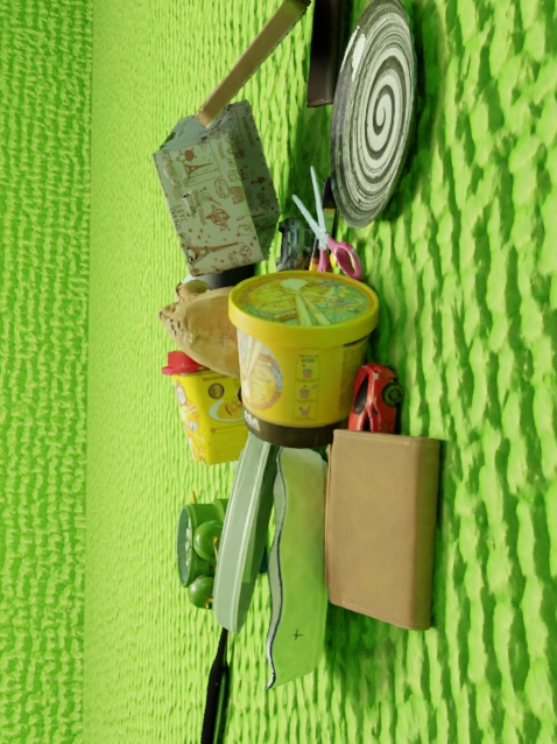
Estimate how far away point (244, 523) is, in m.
0.984
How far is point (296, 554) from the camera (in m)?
0.874
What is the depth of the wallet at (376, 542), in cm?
76.3
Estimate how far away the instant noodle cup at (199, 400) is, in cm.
114.8
